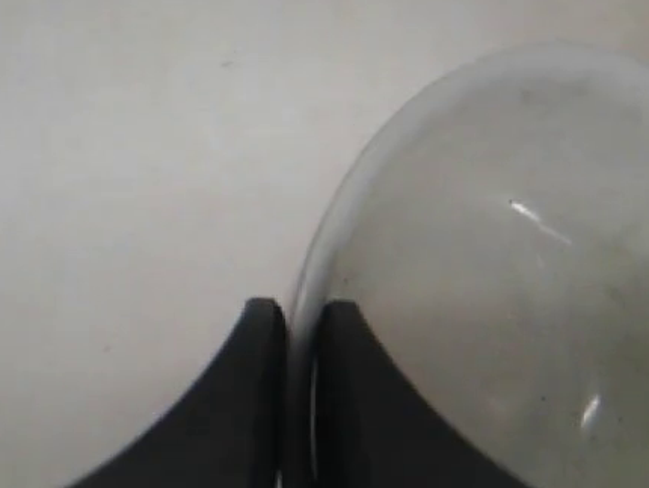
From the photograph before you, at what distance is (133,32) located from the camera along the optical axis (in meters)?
0.26

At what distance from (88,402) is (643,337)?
0.589 feet

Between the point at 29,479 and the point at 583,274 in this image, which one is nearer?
the point at 583,274

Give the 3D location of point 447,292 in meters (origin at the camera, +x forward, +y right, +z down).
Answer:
(0.165, 0.026, 0.010)

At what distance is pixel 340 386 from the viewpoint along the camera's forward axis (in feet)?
0.30

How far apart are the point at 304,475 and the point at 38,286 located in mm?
178

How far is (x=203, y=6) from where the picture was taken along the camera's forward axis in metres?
0.26

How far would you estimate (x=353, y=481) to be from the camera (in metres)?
0.07

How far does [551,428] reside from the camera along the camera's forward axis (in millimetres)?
168

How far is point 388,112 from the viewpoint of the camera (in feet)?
0.86

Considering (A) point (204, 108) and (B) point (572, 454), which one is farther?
(A) point (204, 108)

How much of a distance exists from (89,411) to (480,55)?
0.18 meters

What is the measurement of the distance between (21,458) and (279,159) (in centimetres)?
13.5

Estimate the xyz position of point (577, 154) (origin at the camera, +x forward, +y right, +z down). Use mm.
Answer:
(155, 52, -18)

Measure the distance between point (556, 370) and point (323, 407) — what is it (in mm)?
89

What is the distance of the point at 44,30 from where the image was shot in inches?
10.27

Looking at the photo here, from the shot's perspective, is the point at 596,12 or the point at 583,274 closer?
the point at 583,274

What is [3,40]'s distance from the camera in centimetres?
26.1

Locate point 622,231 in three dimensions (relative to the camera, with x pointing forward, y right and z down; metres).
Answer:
(0.163, 0.063, -0.003)

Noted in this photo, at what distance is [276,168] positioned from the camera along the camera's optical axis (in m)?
0.26

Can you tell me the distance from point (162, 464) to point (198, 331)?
0.19m
